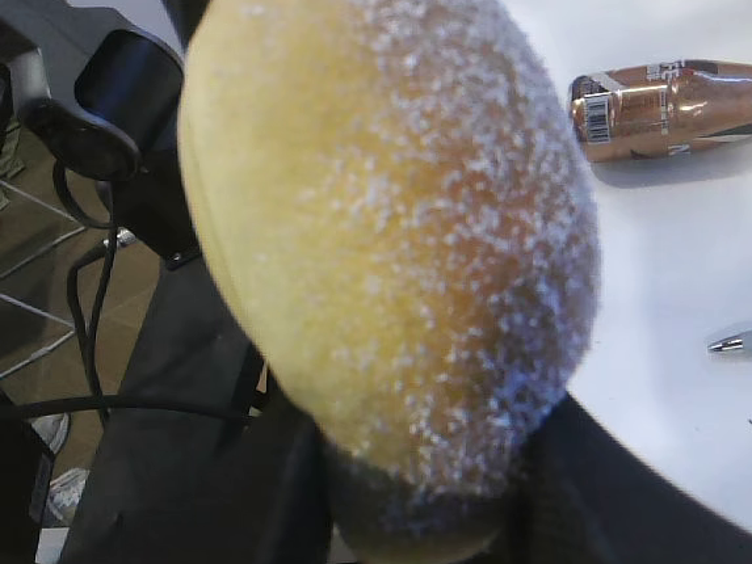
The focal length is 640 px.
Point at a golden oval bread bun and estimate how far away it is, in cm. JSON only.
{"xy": [386, 176], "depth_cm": 7.4}
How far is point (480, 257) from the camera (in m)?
0.08
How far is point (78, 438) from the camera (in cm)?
157.9
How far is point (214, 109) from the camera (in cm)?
7.8
